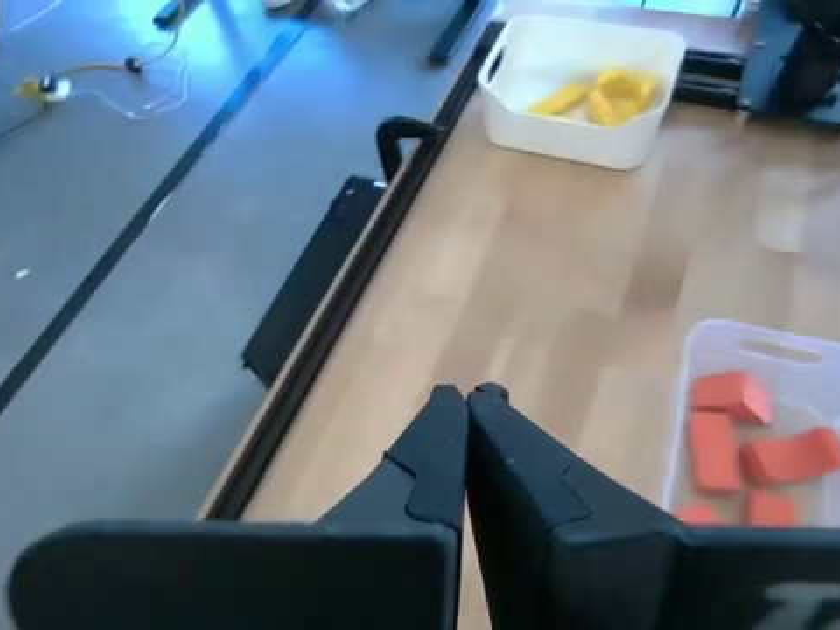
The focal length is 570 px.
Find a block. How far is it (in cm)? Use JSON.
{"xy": [730, 392], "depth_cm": 45.1}
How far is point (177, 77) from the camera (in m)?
2.374
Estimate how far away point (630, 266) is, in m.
0.562
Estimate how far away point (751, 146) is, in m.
0.632
